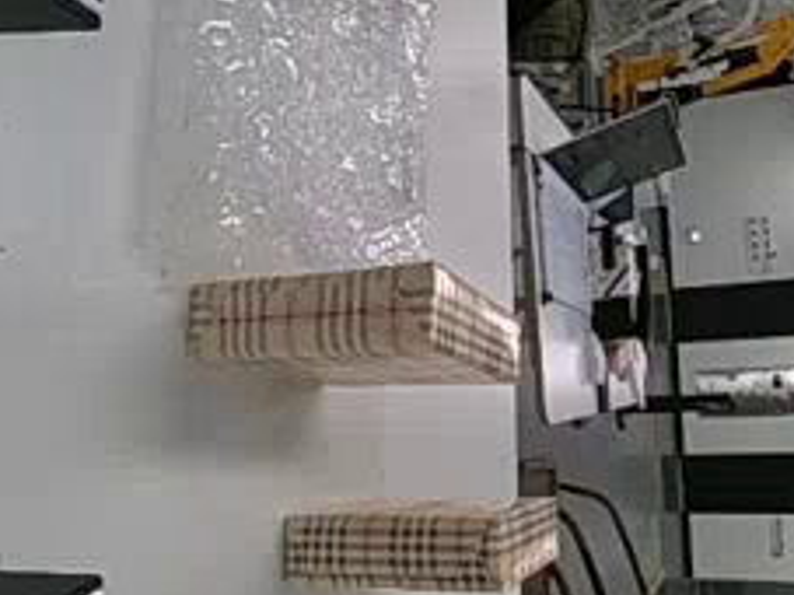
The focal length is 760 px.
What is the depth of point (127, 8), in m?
0.274
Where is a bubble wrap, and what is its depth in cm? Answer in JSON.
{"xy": [288, 117], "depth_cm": 35.1}
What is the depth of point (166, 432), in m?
0.277
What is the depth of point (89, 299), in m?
0.247
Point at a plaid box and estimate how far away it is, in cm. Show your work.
Position in the image: (424, 547)
Opposite edges: (420, 504), (422, 588)
Size in the image = √((422 - 420)² + (588 - 504)²) = 84 px
Actual size ≈ 3.4 cm
Depth = focal length · actual size / size in the image = 760 · 3.4 / 84 = 30.8 cm
